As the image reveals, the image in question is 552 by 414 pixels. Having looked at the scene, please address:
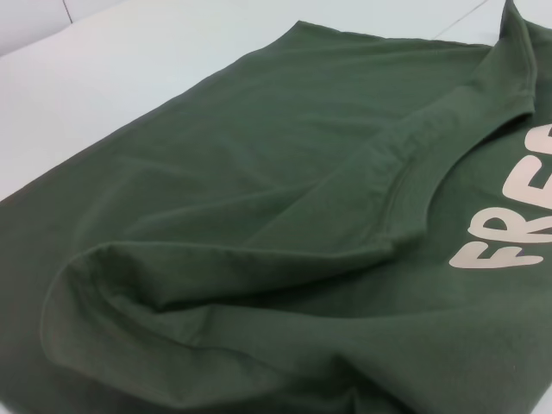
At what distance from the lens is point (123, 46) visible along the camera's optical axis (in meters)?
0.719

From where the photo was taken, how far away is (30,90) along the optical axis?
64.5 centimetres

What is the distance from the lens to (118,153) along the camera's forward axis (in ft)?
1.578

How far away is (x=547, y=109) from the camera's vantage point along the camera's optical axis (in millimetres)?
415

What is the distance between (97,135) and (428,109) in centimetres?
31.0

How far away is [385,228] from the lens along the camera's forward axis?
33.5 centimetres

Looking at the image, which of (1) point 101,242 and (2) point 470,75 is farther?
(2) point 470,75

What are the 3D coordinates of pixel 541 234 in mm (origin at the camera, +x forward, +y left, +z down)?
(310, -159, 14)

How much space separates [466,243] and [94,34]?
656mm

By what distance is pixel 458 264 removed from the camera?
30.5cm

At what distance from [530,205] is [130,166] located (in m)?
0.313

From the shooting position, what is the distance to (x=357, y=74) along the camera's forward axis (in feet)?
1.738

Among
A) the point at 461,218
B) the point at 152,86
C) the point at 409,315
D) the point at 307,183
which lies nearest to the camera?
the point at 409,315

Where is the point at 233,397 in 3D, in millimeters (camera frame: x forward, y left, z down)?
(256, 18, 90)

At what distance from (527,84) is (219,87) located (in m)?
0.295

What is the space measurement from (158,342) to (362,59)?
0.390 m

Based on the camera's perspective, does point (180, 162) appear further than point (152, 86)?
No

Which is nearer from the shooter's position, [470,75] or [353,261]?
[353,261]

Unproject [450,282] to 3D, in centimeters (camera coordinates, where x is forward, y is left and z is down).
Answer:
(29.4, -10.1, 4.0)

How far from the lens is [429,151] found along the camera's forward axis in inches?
15.61

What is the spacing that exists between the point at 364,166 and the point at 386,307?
13.5cm

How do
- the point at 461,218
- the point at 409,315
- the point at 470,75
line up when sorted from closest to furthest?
1. the point at 409,315
2. the point at 461,218
3. the point at 470,75

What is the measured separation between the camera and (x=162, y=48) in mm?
685
